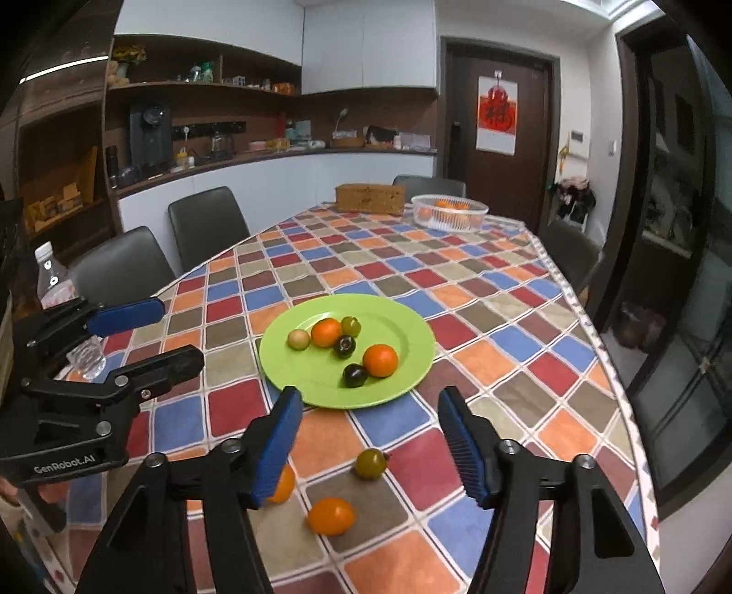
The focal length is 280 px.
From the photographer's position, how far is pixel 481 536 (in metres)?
0.164

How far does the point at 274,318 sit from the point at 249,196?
1.248m

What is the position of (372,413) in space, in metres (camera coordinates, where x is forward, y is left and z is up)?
(0.280, -0.002, -0.102)

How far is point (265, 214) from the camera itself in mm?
1520

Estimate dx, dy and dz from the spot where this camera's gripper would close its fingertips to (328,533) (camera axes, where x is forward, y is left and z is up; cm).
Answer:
(3.2, 3.3, -12.6)

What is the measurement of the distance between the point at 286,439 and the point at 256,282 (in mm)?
485

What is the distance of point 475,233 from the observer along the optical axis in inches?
32.77

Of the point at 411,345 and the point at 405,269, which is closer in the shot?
the point at 411,345

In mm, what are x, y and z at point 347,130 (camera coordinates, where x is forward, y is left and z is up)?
(1968, 188, 1521)

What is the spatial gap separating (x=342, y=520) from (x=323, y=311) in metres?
0.298

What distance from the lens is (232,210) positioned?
3.727 ft

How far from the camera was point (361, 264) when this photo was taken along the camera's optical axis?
595 mm

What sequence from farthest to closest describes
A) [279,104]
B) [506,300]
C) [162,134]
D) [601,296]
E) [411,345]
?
[279,104], [601,296], [162,134], [506,300], [411,345]

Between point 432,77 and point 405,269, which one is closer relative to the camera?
point 405,269

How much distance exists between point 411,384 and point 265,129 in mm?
2372

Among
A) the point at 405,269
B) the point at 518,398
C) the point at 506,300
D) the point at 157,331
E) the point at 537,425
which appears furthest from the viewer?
the point at 405,269

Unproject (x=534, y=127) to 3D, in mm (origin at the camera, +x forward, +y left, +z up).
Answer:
(1656, -1353, 1552)

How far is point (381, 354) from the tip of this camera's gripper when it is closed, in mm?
174

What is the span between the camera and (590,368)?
0.321m

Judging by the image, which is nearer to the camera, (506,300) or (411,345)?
(411,345)

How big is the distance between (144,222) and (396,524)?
1.200m

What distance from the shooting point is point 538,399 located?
0.939 feet

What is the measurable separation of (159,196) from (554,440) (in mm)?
1345

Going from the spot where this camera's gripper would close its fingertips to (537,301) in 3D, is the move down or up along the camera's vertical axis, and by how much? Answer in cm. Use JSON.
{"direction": "up", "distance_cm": 6.3}

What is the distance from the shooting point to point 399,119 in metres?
1.822

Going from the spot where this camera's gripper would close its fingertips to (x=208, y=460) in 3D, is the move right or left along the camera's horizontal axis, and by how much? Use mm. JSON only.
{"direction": "left", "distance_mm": 49}

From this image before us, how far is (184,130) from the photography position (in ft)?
3.602
